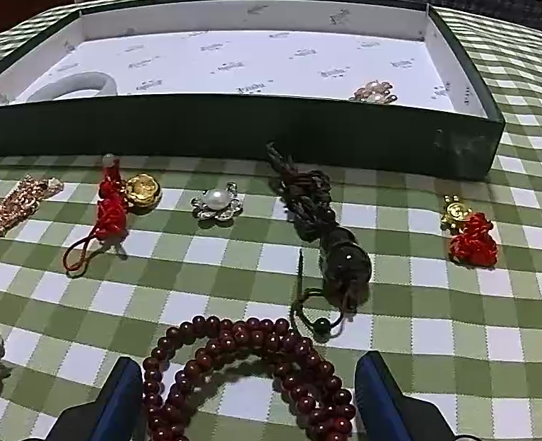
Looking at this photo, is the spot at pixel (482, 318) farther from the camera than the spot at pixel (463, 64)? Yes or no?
No.
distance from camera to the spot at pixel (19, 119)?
209mm.
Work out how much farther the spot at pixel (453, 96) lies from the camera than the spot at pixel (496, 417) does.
139mm.
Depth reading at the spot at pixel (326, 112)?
185mm.
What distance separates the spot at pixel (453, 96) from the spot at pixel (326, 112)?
119mm.
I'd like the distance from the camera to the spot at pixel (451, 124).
178mm.
